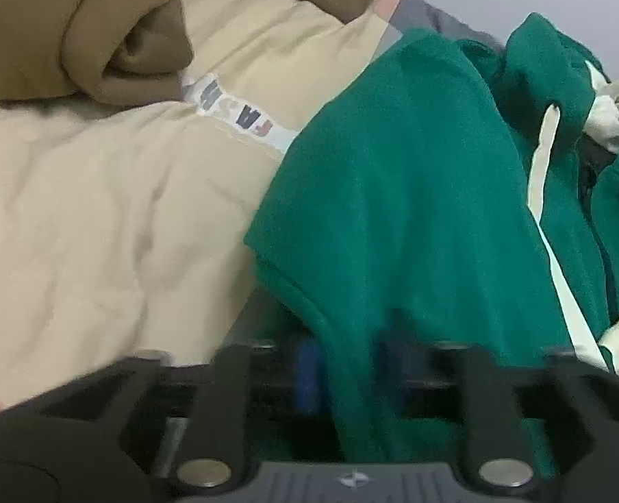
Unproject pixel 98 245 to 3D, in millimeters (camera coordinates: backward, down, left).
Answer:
(-203, -1, 88)

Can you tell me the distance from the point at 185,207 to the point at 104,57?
3.33 inches

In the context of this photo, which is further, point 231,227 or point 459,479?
point 231,227

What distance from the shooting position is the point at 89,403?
0.276 feet

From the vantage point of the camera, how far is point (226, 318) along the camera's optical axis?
0.711ft

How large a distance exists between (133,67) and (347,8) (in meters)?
0.268

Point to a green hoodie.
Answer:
(426, 197)

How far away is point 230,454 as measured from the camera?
0.068 metres

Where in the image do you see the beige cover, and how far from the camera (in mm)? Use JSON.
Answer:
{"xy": [14, 197], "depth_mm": 194}

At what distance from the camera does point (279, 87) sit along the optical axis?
1.142 feet

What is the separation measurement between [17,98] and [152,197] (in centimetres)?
9.4

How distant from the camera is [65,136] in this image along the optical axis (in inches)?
9.10

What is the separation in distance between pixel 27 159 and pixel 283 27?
0.259m

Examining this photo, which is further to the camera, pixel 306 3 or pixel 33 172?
pixel 306 3

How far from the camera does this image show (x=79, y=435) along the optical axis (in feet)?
0.225

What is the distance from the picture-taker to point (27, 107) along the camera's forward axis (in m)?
0.233

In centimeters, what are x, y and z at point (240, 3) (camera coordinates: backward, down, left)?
(-39.7, -20.7, 6.2)

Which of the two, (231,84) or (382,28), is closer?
(231,84)

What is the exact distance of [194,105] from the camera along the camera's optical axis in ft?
0.970
